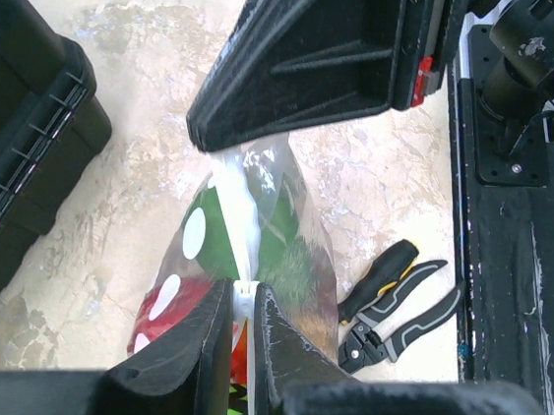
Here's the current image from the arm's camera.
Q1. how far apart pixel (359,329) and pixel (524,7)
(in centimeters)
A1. 30.9

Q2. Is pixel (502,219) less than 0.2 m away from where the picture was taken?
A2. No

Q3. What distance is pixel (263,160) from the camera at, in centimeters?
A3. 17.8

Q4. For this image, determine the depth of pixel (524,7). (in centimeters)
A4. 35.7

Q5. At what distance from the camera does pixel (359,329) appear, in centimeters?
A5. 39.6

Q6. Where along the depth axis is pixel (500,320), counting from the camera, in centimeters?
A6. 39.8

